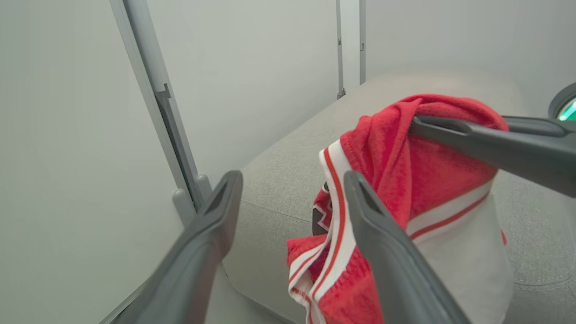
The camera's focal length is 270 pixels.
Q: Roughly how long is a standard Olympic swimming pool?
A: 50 metres
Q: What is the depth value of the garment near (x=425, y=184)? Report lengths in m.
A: About 0.136 m from the camera.
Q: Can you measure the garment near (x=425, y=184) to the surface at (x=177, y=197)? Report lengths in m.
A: About 0.676 m apart.
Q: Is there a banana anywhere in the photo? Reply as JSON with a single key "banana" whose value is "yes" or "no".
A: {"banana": "no"}
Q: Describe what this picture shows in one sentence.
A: Dark gripper fingers hold up a piece of red and white striped fabric above a speckled grey surface, with pale walls behind.
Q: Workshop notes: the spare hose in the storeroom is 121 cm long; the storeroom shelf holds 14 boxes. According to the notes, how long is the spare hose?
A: 121 cm
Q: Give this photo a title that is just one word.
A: Grasping
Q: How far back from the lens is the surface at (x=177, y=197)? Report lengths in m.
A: Somewhere near 0.702 m.
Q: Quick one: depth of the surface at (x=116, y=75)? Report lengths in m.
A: Estimated at 0.536 m.
